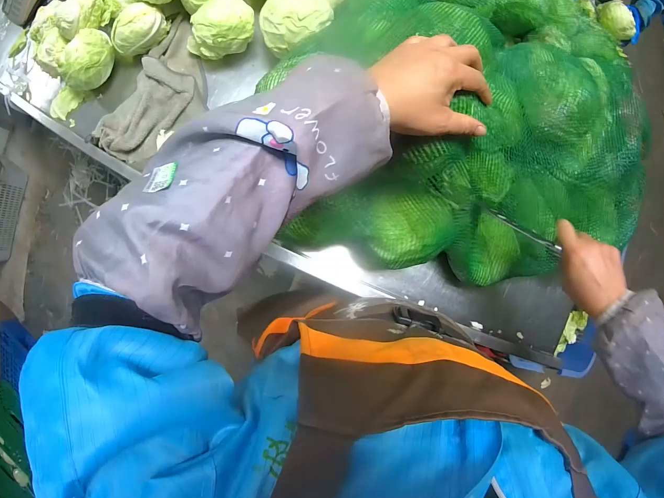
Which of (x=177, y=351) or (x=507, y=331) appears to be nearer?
(x=177, y=351)

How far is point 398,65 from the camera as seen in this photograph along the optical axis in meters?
0.220

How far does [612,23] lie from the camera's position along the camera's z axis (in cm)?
48.3

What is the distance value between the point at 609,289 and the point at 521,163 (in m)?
0.249

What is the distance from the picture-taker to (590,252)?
272 mm

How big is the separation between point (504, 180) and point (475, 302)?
0.225m

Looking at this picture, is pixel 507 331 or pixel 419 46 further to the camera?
pixel 507 331

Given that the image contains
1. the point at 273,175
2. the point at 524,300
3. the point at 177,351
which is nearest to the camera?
the point at 177,351

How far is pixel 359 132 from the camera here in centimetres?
18.0

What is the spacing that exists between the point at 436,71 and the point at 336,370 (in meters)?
0.230

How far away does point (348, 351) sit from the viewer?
0.775 ft

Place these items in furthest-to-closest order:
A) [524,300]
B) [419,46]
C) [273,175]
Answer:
1. [524,300]
2. [419,46]
3. [273,175]

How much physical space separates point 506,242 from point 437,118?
0.895 ft

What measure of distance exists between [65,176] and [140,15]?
129.5cm

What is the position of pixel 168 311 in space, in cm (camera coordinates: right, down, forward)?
(-8.1, 3.2, 14.4)

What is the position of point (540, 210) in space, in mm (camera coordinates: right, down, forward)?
(322, -53, 423)

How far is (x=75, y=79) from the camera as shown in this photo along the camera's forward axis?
1.286 feet

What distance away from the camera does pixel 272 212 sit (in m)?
0.198

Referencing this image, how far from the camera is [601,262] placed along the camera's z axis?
263mm

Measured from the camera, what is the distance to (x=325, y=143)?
177mm

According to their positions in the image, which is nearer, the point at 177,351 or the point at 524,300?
the point at 177,351

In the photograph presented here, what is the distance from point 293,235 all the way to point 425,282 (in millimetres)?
238

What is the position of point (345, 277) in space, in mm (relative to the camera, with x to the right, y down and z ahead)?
(20, 44, 499)
